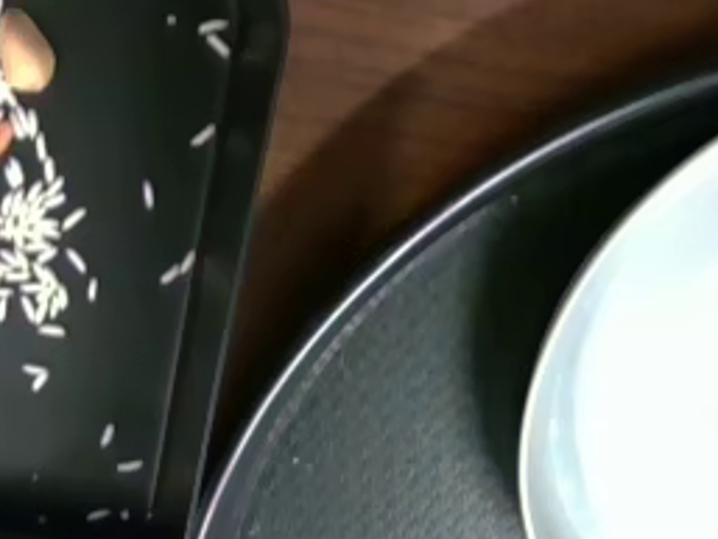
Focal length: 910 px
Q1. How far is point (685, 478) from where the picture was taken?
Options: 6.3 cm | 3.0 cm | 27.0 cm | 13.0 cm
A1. 27.0 cm

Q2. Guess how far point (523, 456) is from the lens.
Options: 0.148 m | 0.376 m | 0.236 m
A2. 0.236 m

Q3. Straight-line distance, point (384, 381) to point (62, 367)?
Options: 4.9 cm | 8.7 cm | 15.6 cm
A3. 8.7 cm

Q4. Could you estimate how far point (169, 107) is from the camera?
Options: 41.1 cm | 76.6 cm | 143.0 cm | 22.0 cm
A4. 22.0 cm

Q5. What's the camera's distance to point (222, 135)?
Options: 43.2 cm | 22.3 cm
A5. 22.3 cm

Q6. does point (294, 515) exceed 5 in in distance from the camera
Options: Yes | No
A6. Yes

